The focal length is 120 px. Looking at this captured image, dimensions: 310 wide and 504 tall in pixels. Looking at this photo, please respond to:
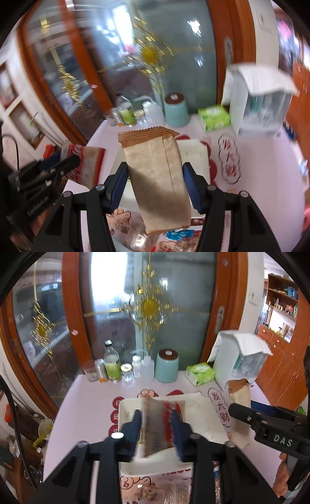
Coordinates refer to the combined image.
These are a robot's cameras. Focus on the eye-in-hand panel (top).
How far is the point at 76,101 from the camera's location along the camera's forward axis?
0.765 metres

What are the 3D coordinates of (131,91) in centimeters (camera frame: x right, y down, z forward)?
(-12.8, -22.3, 60.6)

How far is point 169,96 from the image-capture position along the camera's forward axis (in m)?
0.507

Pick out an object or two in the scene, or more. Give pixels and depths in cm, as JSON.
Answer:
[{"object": "white tray", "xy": [196, 153], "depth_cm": 42.0}, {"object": "brown paper snack packet", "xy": [158, 174], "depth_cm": 11.0}]

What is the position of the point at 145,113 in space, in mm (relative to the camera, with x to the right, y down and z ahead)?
(-52, -101, 598)

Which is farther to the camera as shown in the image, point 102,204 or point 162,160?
point 162,160

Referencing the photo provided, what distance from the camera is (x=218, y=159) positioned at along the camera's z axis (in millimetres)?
390

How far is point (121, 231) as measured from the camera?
0.269 meters

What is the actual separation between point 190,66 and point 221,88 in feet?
0.583

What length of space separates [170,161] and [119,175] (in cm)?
4.9

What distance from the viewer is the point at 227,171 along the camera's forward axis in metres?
0.349

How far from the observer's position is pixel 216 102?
542 millimetres

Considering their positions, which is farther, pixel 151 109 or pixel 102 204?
pixel 151 109

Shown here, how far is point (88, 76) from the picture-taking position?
21.09 inches

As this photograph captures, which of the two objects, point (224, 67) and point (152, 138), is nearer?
point (152, 138)

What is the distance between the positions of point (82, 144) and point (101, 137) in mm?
809

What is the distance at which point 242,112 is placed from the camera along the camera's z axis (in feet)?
1.078

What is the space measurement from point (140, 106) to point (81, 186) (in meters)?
0.515
